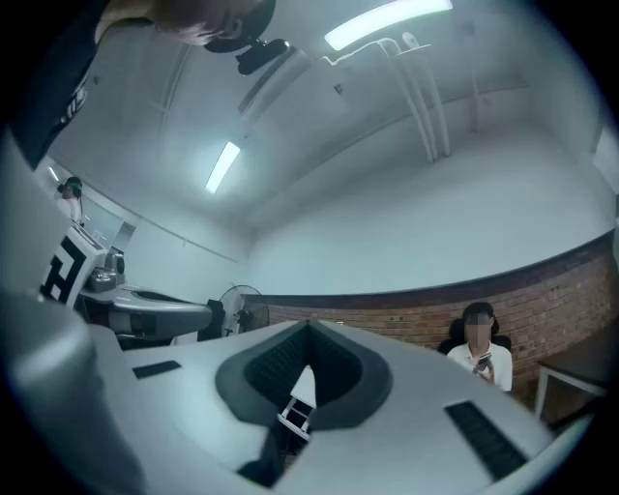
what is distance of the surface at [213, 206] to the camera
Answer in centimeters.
approx. 316.0 centimeters
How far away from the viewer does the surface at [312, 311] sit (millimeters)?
approx. 1744 millimeters
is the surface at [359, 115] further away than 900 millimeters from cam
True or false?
true
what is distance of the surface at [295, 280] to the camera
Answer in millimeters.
approx. 2007 millimeters
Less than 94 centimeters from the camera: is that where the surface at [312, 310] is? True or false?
false
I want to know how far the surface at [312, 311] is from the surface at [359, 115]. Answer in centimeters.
approx. 256.3 centimeters
